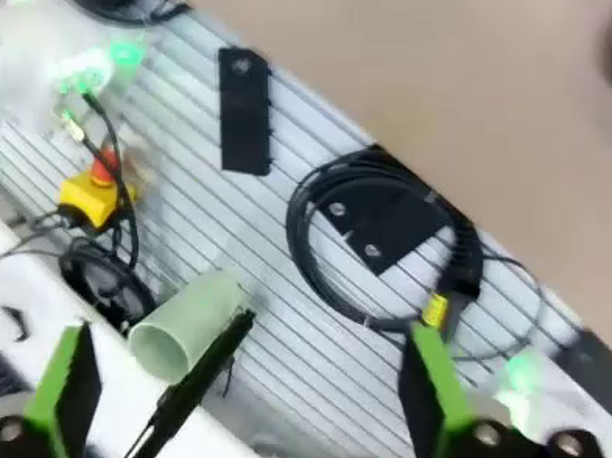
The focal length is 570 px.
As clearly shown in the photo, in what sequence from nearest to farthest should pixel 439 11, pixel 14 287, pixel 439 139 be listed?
pixel 439 11
pixel 439 139
pixel 14 287

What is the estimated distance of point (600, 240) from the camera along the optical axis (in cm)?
42.3

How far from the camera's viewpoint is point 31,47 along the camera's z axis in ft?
1.805

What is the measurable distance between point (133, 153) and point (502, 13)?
51.1 centimetres

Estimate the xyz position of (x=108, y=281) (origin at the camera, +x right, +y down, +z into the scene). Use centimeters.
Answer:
(-28.9, 7.9, 79.5)

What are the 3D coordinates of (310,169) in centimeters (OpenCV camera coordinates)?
(0.6, -6.9, 64.7)

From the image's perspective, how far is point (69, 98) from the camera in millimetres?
646

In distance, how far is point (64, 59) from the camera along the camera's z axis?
0.593 metres

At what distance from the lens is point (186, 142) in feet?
2.250

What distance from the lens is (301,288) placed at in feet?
2.365

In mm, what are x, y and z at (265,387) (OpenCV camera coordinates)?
(-57, 235, 816)

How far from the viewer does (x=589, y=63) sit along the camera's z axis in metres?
0.372

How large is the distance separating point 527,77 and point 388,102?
11.2cm

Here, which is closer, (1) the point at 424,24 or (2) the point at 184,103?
(1) the point at 424,24

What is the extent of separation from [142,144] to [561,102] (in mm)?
517

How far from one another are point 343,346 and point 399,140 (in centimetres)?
36.7

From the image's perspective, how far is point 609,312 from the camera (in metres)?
0.443

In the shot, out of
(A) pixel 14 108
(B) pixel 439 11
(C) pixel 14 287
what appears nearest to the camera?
(B) pixel 439 11

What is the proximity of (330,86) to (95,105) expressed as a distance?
0.342 meters

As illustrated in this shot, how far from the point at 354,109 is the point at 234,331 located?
30.8 centimetres

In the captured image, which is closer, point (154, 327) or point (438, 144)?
point (438, 144)

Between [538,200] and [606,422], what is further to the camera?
[606,422]

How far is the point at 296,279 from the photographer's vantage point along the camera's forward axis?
28.23 inches
